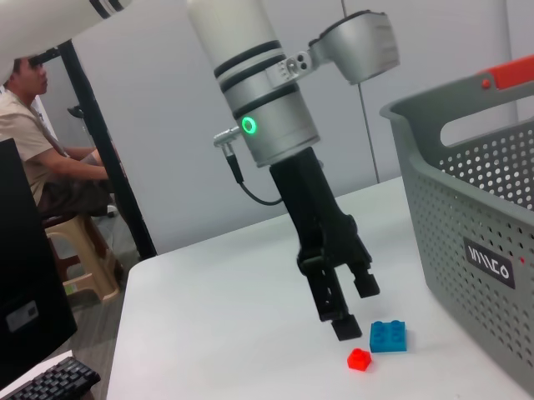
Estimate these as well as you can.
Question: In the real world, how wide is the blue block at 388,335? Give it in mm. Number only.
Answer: 31

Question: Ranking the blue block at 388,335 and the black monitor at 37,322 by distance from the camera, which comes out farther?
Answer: black monitor

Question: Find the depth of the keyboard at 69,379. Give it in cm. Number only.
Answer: 86.1

